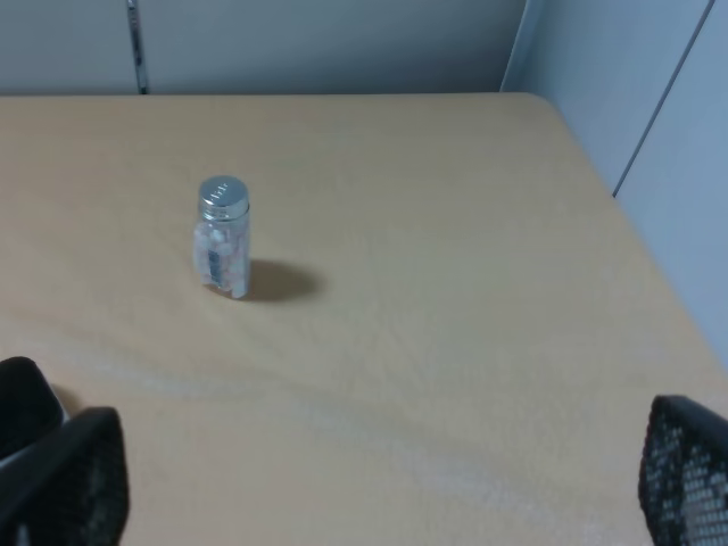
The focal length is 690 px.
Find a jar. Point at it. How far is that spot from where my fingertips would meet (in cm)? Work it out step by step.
Where the fingertips would meet: at (380, 446), depth ≈ 12.0 cm
Jar: at (223, 205), depth ≈ 43.4 cm
Forward = object depth − fingertip depth = 43.4 − 12.0 = 31.4 cm
Right of the fingertips ≈ -9.2 cm
Down from the fingertips ≈ -7.3 cm
Distance = √(forward² + right² + down²) = √(31.4² + (-9.2)² + (-7.3)²) = 33.5 cm
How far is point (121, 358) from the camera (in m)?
0.442
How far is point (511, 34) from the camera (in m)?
0.741
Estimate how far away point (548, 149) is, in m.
0.656
